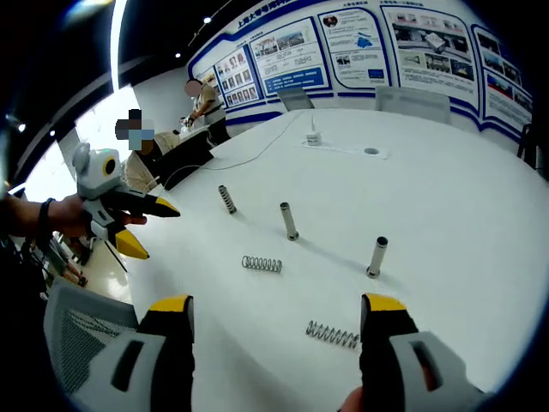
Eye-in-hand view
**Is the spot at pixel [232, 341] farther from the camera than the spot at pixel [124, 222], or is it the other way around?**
the spot at pixel [124, 222]

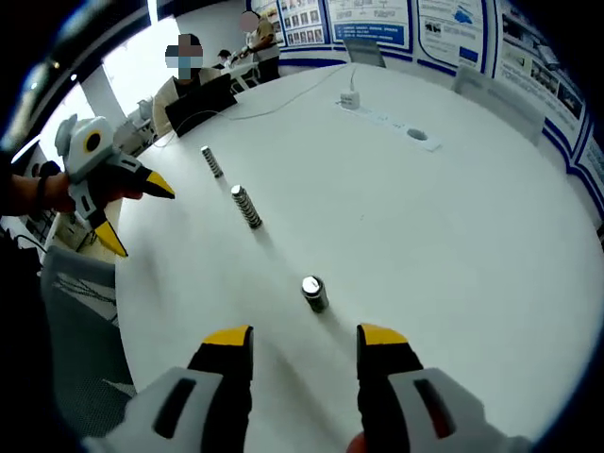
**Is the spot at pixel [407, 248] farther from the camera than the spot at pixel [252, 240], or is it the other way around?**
the spot at pixel [252, 240]

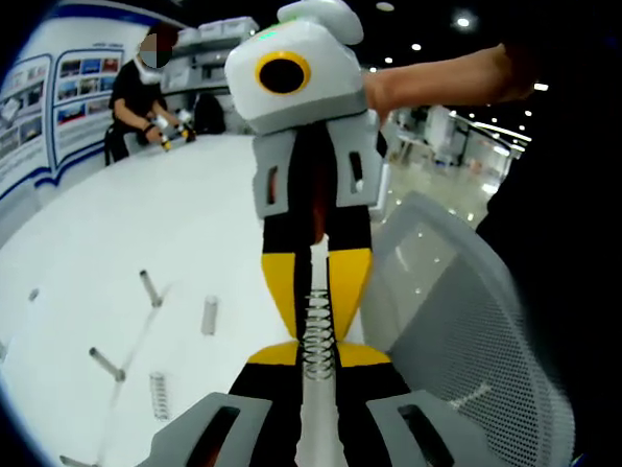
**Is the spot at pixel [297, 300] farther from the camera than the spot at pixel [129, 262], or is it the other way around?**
the spot at pixel [129, 262]

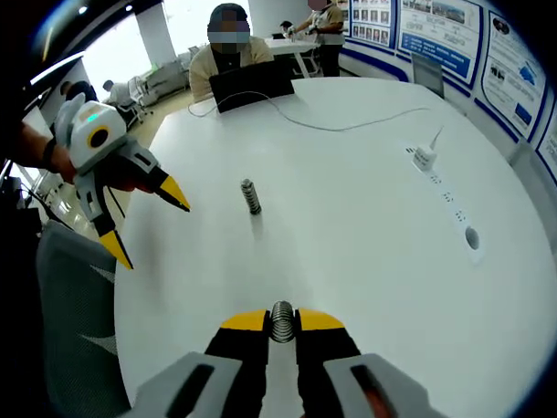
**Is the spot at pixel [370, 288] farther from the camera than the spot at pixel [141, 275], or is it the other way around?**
the spot at pixel [141, 275]

